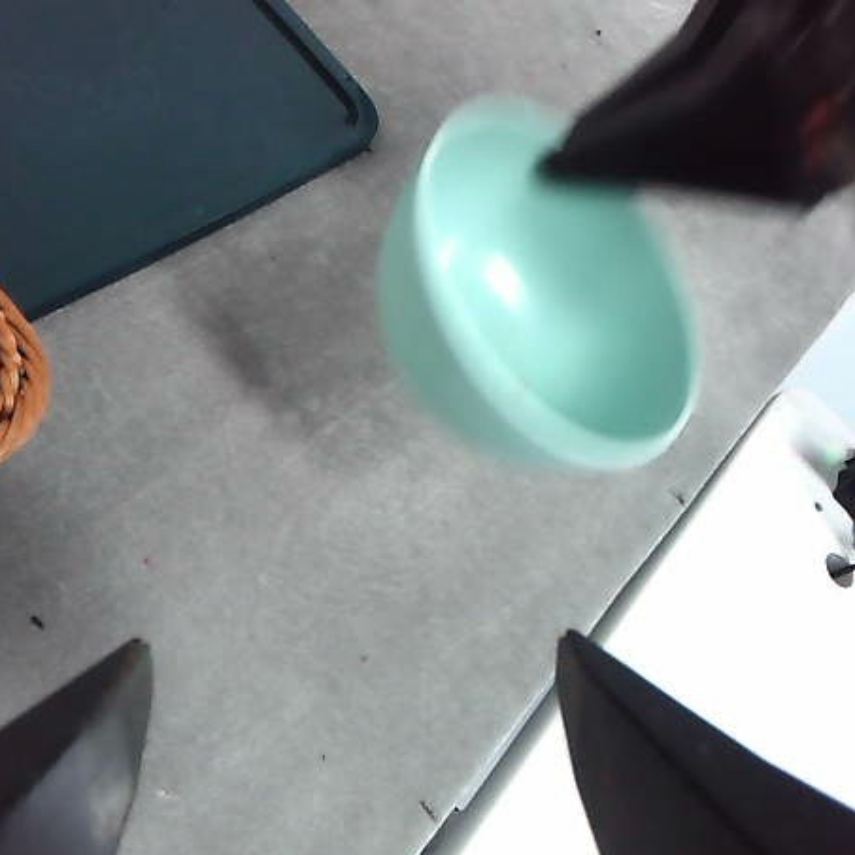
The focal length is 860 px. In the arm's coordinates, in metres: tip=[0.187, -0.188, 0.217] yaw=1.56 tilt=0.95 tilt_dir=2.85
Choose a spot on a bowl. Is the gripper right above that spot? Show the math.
Bowl: pixel (535, 310)
Going straight down, the gripper lands at: (146, 834)
Offset right in the image: about 0.113 m
Offset up in the image: about 0.181 m
Image right, in the arm's axes = (cos(yaw), sin(yaw)) = (cos(1.56), sin(1.56)) = (0.011, 1.000)
Image up, in the arm's axes = (-sin(yaw), cos(yaw)) = (-1.000, 0.011)
Move = offset right * image right + offset up * image up = 0.113 * (0.011, 1.000) + 0.181 * (-1.000, 0.011) = (-0.180, 0.115) m
New position = tip + move = (0.187, -0.188) + (-0.180, 0.115) = (0.007, -0.073) m
Distance to move = sqrt((-0.180)^2 + 0.115^2) = 0.214 m
Lined up (within 0.02 m)? 0.214 >= 0.02, so no
